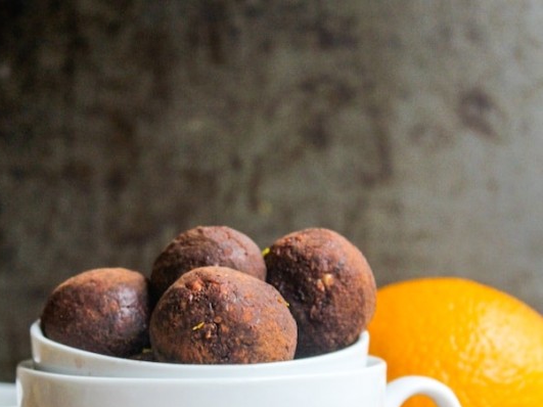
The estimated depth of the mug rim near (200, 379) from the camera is 14.1 inches.
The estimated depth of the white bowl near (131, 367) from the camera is 14.5 inches.
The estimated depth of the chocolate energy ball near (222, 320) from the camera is 14.3 inches.
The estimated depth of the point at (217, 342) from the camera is 14.3 inches.
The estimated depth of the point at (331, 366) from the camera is 15.0 inches.
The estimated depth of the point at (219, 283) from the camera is 14.3 inches.
